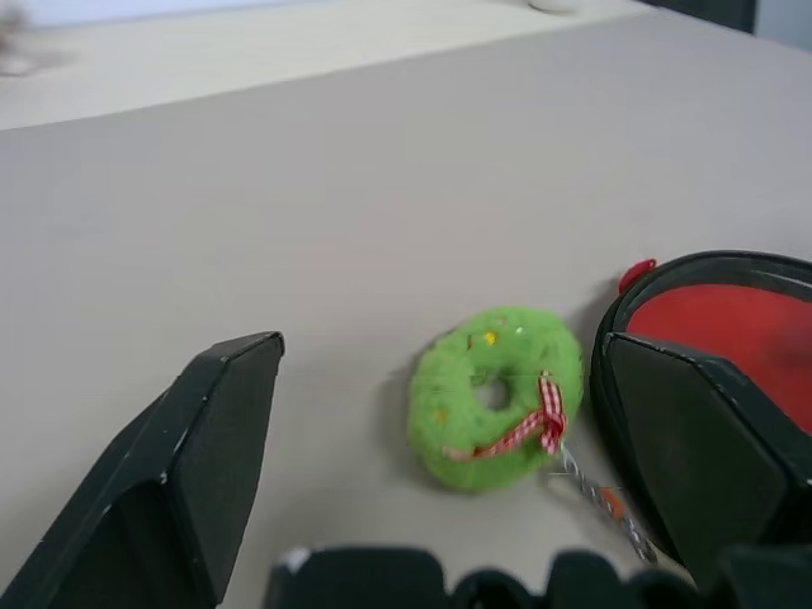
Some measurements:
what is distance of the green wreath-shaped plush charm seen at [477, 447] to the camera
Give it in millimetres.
161 mm
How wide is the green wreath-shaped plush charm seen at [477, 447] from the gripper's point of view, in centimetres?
6.2 cm
